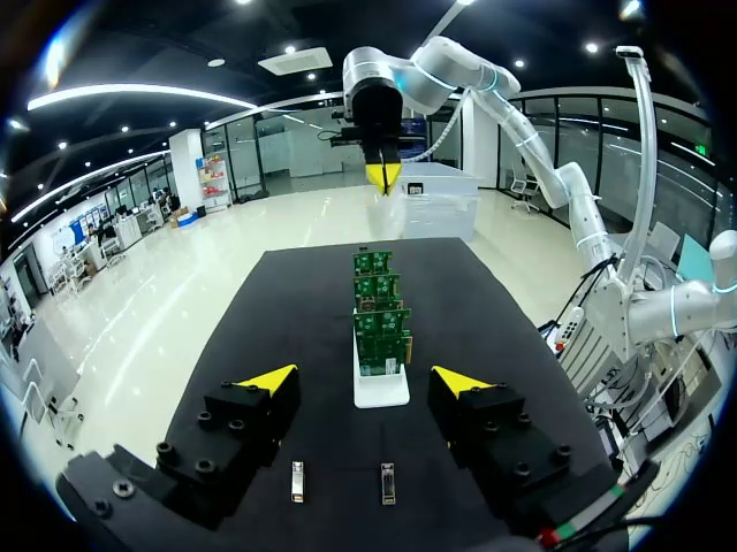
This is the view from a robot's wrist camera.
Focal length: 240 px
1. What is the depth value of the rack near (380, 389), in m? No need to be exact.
0.33 m
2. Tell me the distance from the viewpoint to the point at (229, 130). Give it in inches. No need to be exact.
177 in
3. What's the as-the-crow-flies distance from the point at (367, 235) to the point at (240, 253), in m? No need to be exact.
1.64 m
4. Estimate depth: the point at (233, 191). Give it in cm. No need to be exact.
515 cm
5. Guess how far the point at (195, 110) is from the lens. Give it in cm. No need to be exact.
322 cm
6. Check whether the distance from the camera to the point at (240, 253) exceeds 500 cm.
no
